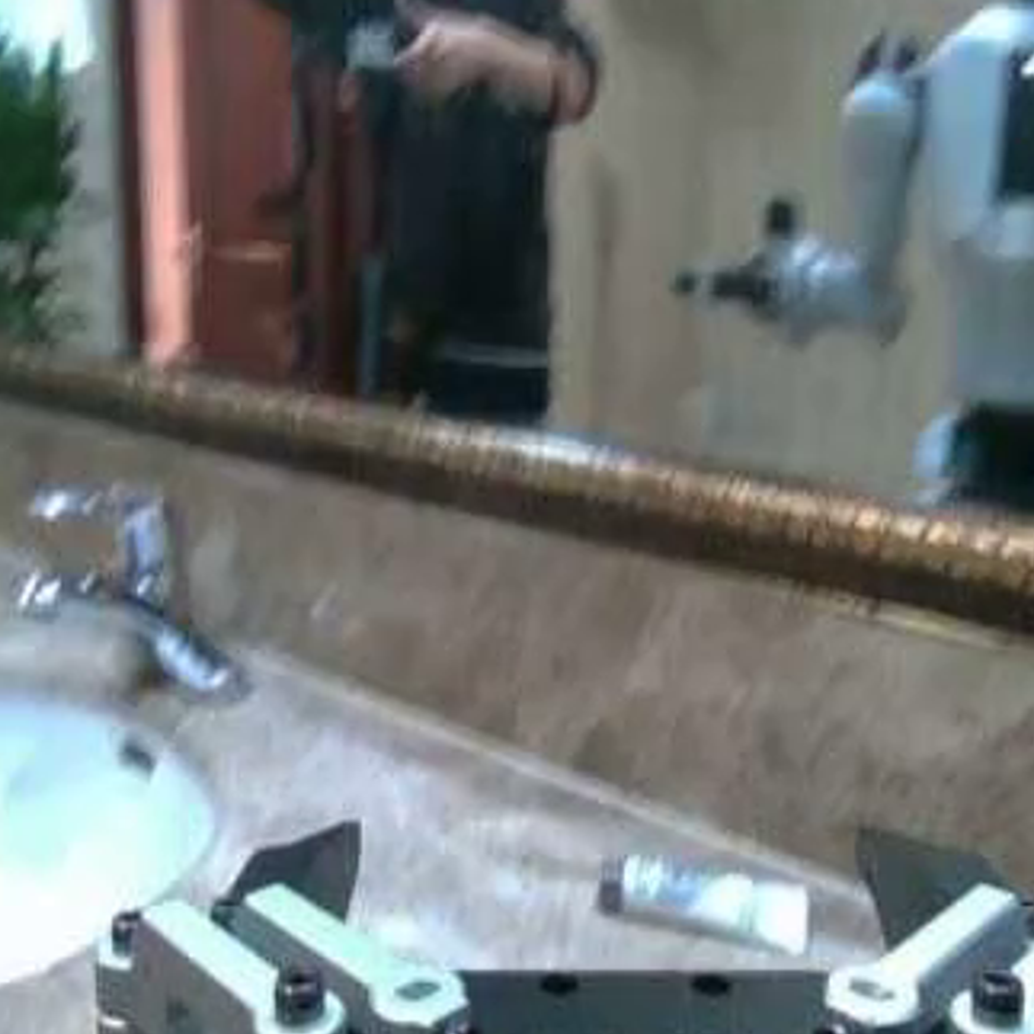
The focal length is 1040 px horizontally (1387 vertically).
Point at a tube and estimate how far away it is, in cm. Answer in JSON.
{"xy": [702, 904], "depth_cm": 60.0}
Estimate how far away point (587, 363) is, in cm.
283.7
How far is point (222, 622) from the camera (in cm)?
94.3
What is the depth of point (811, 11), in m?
3.076
